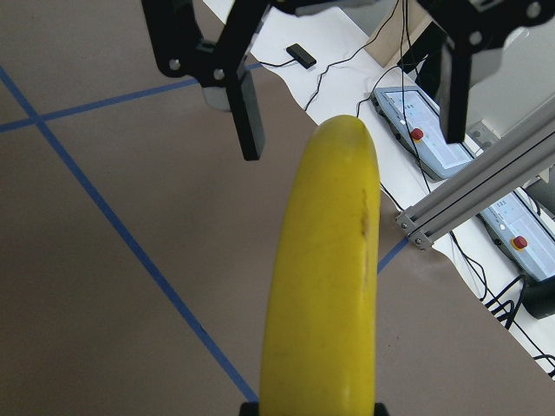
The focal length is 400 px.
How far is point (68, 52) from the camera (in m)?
0.54
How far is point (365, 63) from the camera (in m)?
1.17
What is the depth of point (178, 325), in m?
0.41
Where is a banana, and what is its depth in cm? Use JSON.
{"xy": [318, 359], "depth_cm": 10.7}
